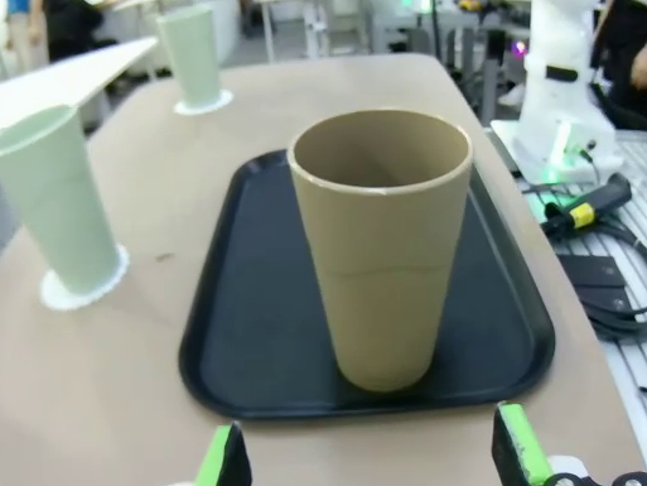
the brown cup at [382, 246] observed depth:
19cm
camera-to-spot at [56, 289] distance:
40cm
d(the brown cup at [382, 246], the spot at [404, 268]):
2cm
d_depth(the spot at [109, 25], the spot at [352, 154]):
308cm
